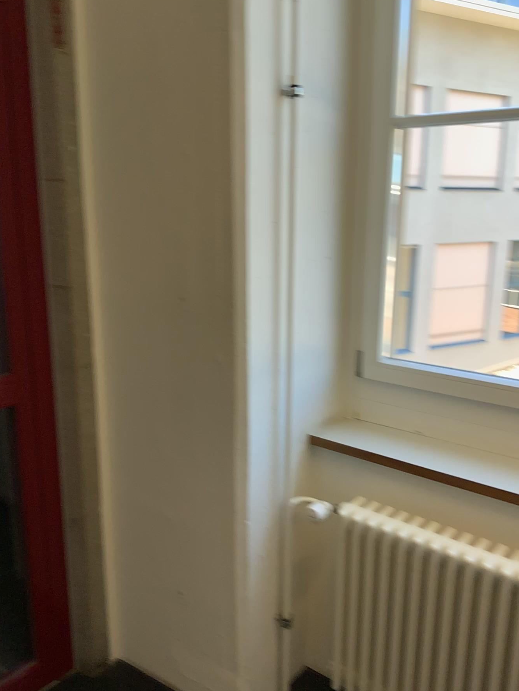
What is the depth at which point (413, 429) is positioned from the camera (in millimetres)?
1969

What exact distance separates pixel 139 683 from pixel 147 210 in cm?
157

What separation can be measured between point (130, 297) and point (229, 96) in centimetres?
64

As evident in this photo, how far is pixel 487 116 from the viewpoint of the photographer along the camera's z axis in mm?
1655

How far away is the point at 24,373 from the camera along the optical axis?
1.90 metres

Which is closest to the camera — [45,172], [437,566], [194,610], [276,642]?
[437,566]

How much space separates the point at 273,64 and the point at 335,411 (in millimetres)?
1112

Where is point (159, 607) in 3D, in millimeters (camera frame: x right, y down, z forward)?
(-327, 858, 2038)

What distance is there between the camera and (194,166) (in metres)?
1.61

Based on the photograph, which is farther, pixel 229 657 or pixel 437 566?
pixel 229 657

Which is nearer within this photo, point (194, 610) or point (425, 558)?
point (425, 558)

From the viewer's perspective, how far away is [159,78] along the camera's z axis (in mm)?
1628

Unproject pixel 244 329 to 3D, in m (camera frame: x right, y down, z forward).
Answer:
(-0.04, -0.04, 1.69)

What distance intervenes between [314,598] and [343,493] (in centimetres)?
36

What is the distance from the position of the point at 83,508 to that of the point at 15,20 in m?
1.47

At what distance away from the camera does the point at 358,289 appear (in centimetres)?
202

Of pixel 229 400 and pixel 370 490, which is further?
pixel 370 490

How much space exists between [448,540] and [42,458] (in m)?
1.24

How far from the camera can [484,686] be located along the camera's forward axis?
1582 mm

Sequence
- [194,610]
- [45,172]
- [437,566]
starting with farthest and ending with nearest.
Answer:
[194,610], [45,172], [437,566]

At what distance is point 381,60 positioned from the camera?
6.05ft

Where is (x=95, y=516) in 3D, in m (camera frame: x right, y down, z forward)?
(-0.55, 0.57, 2.08)

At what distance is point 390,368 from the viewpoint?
199 centimetres
